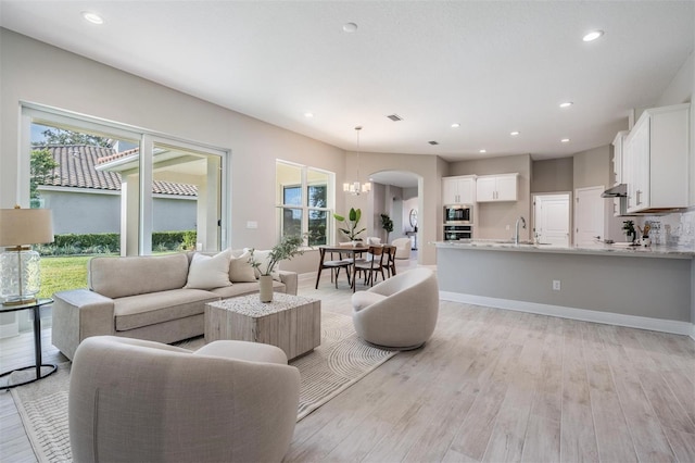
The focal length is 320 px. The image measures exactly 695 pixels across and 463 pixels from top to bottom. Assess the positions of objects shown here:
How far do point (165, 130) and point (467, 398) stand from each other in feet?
15.4

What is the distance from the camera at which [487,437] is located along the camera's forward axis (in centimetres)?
173

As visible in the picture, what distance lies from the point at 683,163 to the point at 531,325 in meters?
2.31

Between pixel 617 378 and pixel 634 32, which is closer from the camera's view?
pixel 617 378

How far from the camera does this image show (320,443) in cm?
166

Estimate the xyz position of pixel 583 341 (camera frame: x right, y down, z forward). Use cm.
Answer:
(236, 110, 319)

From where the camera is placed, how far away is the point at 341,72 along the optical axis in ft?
12.6

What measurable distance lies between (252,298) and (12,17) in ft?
11.0

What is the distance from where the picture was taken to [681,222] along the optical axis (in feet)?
12.4

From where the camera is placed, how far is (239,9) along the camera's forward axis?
275 centimetres

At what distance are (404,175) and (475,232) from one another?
3228 millimetres

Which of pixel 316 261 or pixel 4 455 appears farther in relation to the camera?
pixel 316 261

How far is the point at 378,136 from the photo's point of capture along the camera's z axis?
21.5 ft

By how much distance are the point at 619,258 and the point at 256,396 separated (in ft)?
14.4

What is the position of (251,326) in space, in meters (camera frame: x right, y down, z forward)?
(-0.73, 0.72, 2.43)

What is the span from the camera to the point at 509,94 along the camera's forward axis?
439cm

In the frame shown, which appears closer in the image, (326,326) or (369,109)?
(326,326)

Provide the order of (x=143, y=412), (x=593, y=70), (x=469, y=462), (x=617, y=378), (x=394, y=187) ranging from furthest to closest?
1. (x=394, y=187)
2. (x=593, y=70)
3. (x=617, y=378)
4. (x=469, y=462)
5. (x=143, y=412)

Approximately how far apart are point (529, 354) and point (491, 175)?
6421mm

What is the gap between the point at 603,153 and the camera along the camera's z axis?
718 centimetres

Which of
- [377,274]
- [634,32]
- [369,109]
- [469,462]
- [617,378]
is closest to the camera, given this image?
[469,462]

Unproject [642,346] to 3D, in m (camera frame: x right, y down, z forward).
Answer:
(2.85, 1.11, 3.09)

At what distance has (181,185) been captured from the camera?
4777 mm
